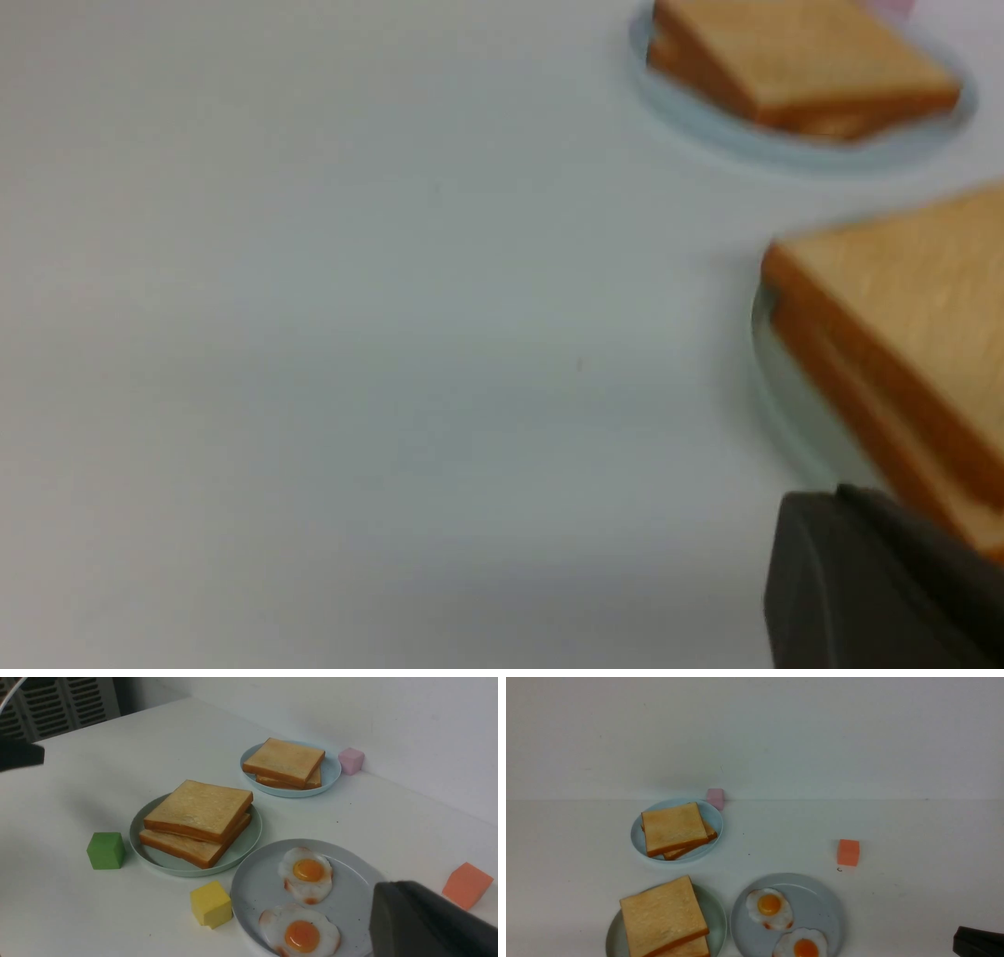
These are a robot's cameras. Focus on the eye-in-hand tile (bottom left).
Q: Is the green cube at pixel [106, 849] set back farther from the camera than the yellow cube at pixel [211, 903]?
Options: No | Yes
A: Yes
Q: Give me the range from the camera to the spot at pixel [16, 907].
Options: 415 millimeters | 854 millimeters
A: 415 millimeters
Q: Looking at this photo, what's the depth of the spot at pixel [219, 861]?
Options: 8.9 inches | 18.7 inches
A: 18.7 inches
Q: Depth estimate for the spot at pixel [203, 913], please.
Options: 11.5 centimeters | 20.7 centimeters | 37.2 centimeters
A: 37.2 centimeters
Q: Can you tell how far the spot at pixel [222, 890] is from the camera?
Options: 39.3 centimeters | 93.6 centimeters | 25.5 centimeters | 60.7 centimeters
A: 39.3 centimeters
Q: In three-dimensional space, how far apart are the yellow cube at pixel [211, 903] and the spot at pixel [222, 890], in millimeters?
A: 20 millimeters
